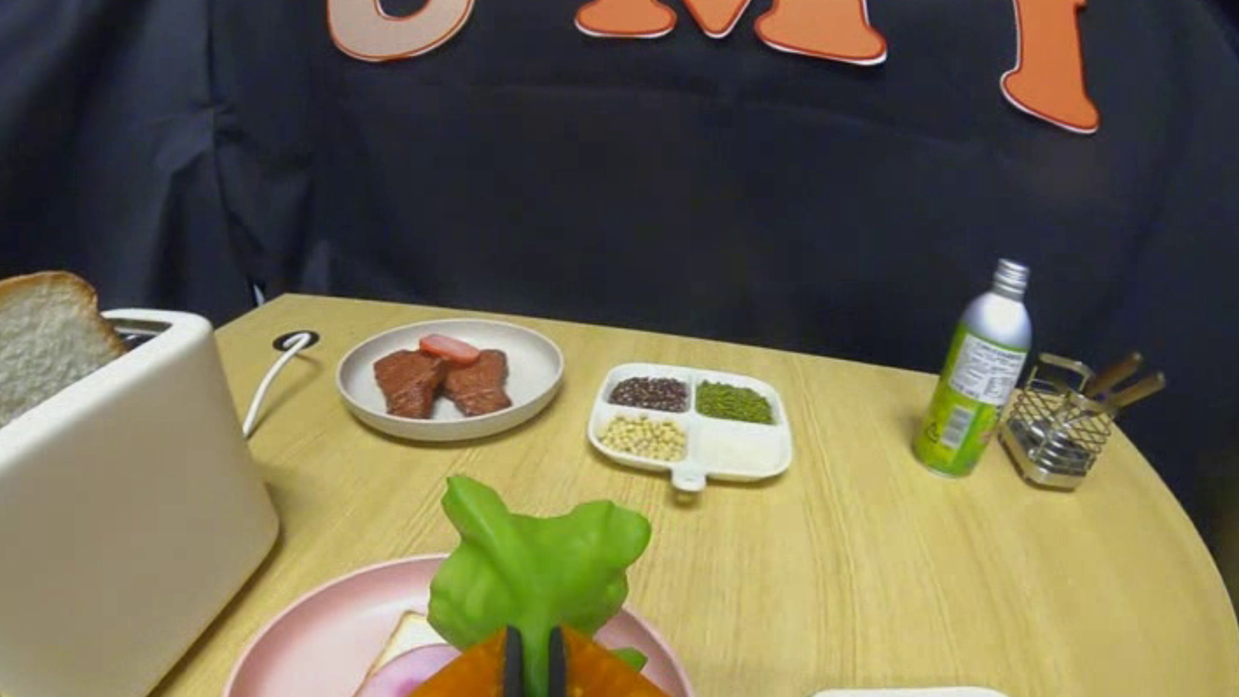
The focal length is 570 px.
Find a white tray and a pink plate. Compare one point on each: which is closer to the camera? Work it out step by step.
White tray: at (736, 451), depth ~ 43.1 cm
Pink plate: at (301, 669), depth ~ 23.8 cm
Depths: 23.8 < 43.1
Closer: pink plate
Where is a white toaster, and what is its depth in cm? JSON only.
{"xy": [69, 542], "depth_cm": 16.9}
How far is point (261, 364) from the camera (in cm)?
57.7
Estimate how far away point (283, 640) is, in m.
0.243
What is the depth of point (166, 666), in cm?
22.3
